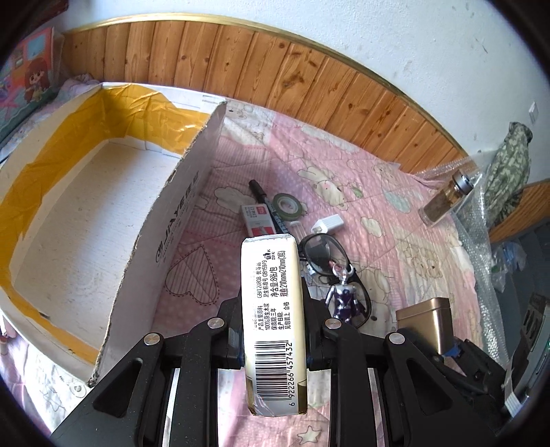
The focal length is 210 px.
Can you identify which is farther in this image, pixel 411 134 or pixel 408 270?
pixel 411 134

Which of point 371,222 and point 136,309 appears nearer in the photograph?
point 136,309

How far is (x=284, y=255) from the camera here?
81 mm

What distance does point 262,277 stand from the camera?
79 mm

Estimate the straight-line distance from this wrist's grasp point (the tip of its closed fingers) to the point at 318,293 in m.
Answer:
0.150

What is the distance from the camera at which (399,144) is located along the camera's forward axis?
0.558m

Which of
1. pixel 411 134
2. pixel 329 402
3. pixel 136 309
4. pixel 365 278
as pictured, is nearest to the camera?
pixel 136 309

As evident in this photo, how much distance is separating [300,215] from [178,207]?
0.651 feet

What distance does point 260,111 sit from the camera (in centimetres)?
47.9

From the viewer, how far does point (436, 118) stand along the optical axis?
1.496 ft

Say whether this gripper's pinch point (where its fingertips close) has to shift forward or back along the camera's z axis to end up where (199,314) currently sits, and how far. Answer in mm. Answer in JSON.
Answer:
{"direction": "forward", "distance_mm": 67}

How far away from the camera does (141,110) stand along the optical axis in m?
0.236

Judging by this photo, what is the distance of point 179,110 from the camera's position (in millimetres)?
242

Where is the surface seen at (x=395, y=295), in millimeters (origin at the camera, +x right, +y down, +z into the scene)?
(207, 113, 299)

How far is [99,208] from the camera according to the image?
0.213 meters

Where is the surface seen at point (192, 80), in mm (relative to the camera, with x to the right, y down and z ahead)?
(-215, -395, 442)

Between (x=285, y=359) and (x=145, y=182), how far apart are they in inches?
11.52

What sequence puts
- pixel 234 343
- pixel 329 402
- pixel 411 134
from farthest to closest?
pixel 411 134, pixel 329 402, pixel 234 343

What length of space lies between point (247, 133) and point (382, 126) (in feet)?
1.352

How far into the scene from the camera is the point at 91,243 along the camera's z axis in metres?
0.187

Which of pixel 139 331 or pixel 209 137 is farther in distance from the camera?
pixel 209 137

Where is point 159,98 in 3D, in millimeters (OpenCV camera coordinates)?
(-157, -179, 224)

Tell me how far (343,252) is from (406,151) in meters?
0.555

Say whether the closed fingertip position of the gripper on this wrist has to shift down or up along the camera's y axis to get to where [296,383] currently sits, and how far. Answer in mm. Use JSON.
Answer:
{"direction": "down", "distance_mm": 23}

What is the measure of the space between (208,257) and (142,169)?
0.583 ft

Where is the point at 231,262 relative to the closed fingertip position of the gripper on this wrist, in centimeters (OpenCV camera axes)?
(-4.8, 0.5, 11.3)

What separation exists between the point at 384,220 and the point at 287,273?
401 millimetres
